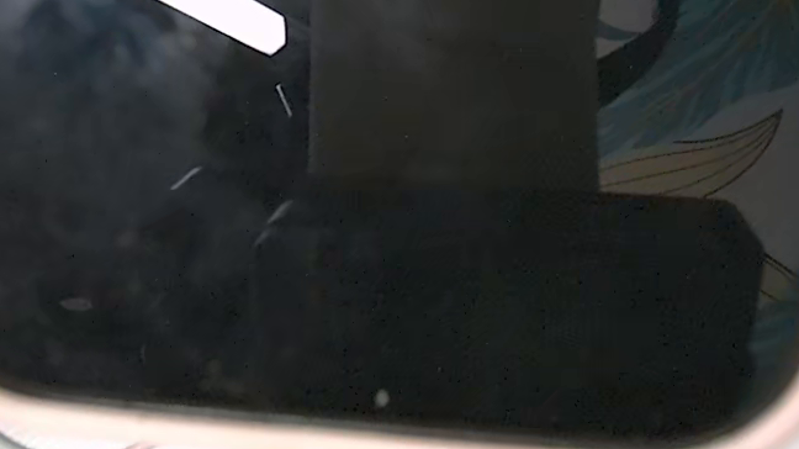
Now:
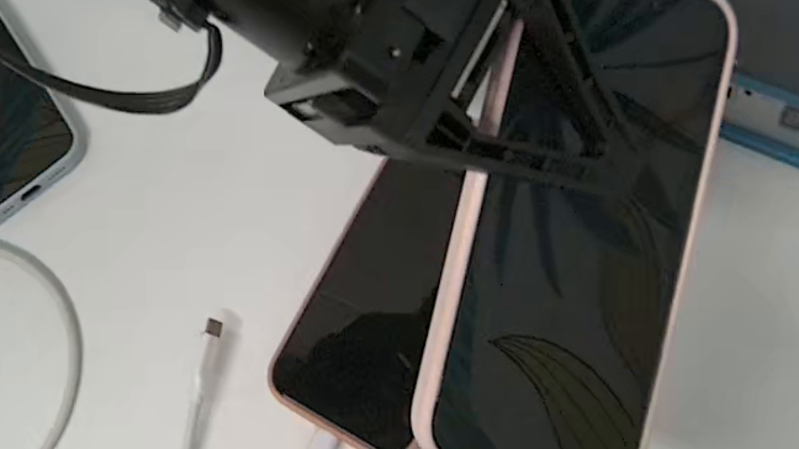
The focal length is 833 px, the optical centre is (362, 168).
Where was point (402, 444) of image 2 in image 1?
out of view
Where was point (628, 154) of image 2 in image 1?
moved
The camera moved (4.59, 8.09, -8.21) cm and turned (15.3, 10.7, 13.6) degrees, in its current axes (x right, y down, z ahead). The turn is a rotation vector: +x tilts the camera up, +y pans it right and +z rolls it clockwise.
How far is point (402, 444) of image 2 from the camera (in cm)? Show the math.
Match in image 1: out of view, so can't triangulate
Depth ≈ 33.6 cm
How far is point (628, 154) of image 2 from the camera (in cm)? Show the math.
Match in image 1: it moved, so can't triangulate
Depth ≈ 25.8 cm
